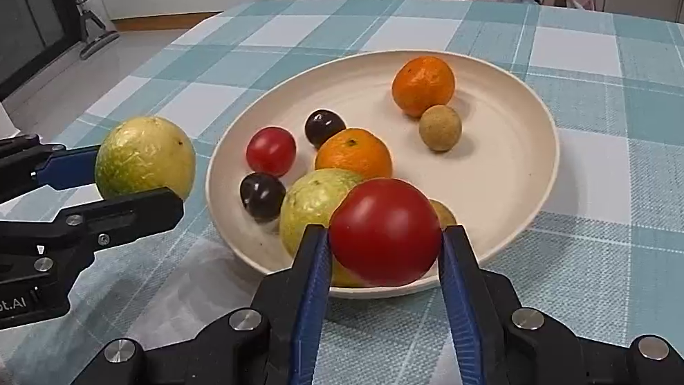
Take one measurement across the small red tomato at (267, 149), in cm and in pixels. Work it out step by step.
Actual size ≈ 3.0 cm
Endpoints: (247, 144), (296, 158)
Size in pixels = √((296 - 247)² + (158 - 144)²) = 51 px
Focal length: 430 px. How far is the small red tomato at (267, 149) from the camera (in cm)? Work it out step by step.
Depth = focal length × actual size / size in pixels = 430 × 3.0 / 51 = 25.3 cm
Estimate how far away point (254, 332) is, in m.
0.074
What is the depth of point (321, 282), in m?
0.099
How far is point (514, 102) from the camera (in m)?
0.255
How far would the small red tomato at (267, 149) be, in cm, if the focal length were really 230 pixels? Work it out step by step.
Depth = focal length × actual size / size in pixels = 230 × 3.0 / 51 = 13.5 cm
